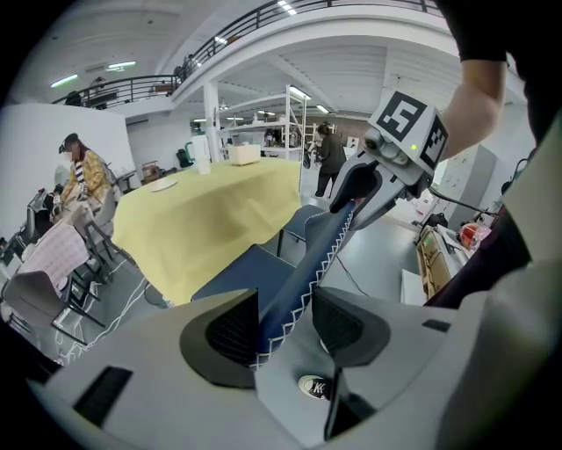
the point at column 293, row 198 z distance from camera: 1.103 m.
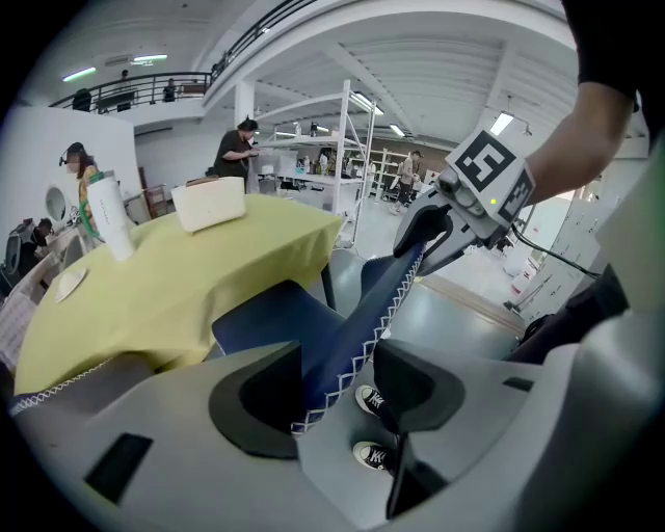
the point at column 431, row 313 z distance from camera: 1.206 m.
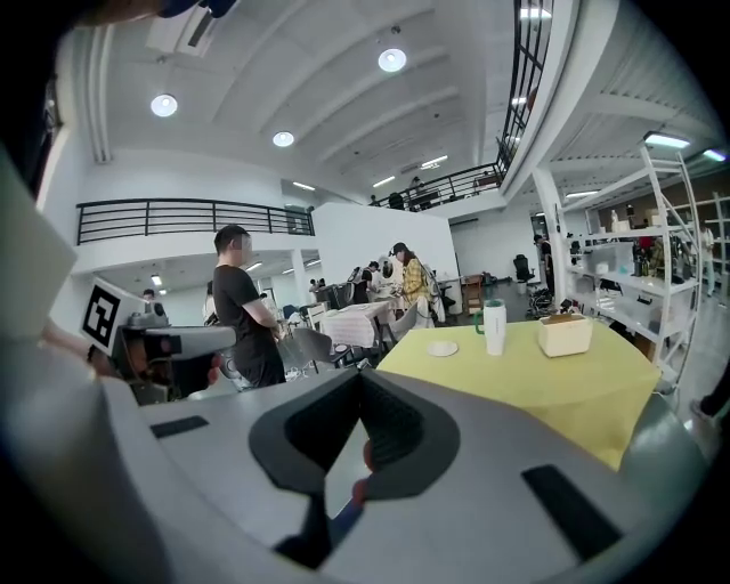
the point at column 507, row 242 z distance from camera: 4.776 m.
